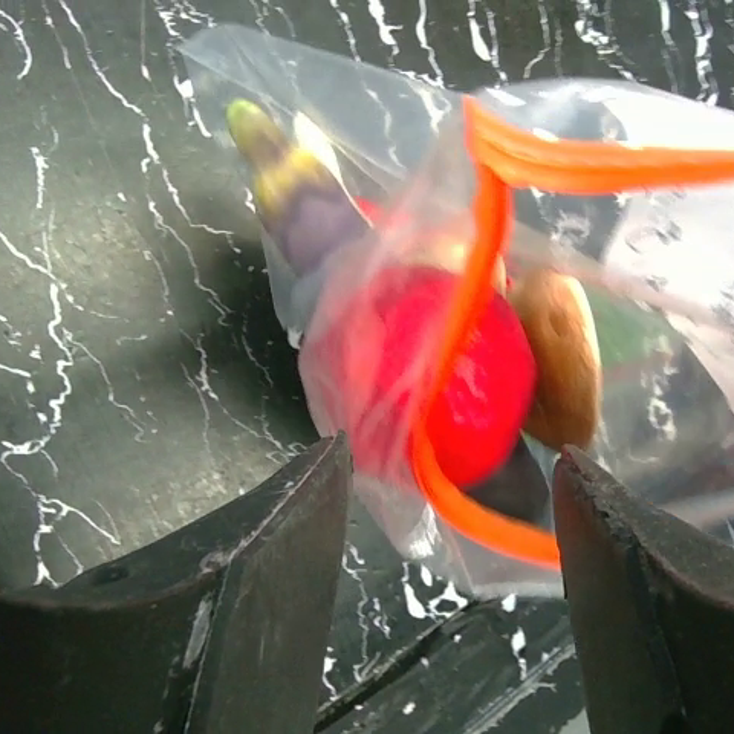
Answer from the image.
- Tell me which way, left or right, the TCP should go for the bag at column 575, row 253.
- Right
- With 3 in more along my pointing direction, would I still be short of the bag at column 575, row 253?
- No
